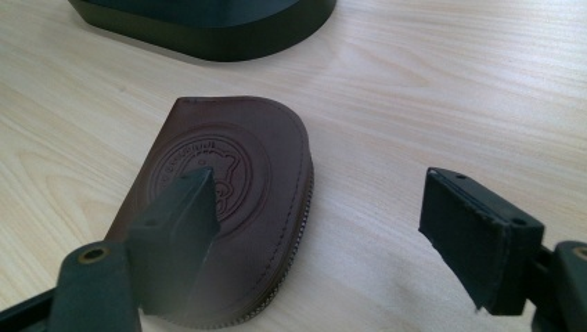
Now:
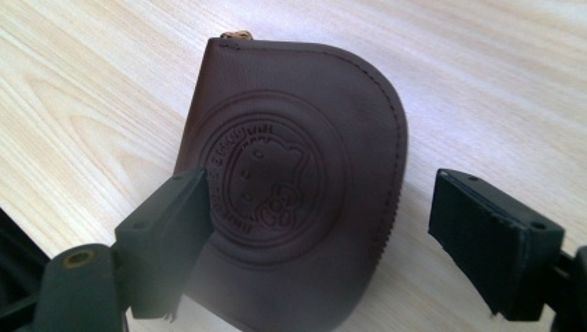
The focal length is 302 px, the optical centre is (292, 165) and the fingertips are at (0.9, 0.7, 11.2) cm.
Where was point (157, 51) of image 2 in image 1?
[136, 127]
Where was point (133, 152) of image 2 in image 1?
[96, 198]
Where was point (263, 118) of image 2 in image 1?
[208, 138]
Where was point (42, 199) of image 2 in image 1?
out of view
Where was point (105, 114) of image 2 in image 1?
[80, 172]
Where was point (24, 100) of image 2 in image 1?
[7, 168]
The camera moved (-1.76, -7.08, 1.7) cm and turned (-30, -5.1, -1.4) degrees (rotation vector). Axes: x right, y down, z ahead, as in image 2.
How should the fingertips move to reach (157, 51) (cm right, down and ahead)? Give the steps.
Match in image 1: (136, 127)
Lens distortion: small
Without the rotation = (136, 127) rotated by (30, 5.1, 1.4) degrees = (140, -62)
Shift in y = -62 - 51 = -113 px
Pixels from centre = -62 - 165 = -227 px
Depth = (focal length * move down - pixels from centre * move ahead) / shift = (302 * (-7.08) - (-227) * 1.7) / (-113) = (-2138.16 - (-385.9)) / (-113) = -1752.26 / (-113) = 15.5 cm
Right of the camera = (x - centre x) * depth / focal length = (157 - 292) * 15.5 / 302 = -6.9 cm
Down from the camera = (y - centre y) * depth / focal length = (51 - 165) * 15.5 / 302 = -5.9 cm
Offset = (right, down, depth) - fingertips = (-6.9, -5.9, 15.5) - (0.9, 0.7, 11.2) = (-7.8, -6.6, 4.3) cm
Between the fingers? no
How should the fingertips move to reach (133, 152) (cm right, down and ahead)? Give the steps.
Match in image 1: (96, 198)
Lens distortion: small
Without the rotation = (96, 198) rotated by (30, 5.1, 1.4) degrees = (119, 30)
Shift in y = 30 - 152 = -122 px
Pixels from centre = 30 - 165 = -135 px
Depth = (focal length * move down - pixels from centre * move ahead) / shift = (302 * (-7.08) - (-135) * 1.7) / (-122) = (-2138.16 - (-229.5)) / (-122) = -1908.66 / (-122) = 15.6 cm
Right of the camera = (x - centre x) * depth / focal length = (133 - 292) * 15.6 / 302 = -8.2 cm
Down from the camera = (y - centre y) * depth / focal length = (152 - 165) * 15.6 / 302 = -0.7 cm
Offset = (right, down, depth) - fingertips = (-8.2, -0.7, 15.6) - (0.9, 0.7, 11.2) = (-9.1, -1.4, 4.4) cm
Between the fingers? no
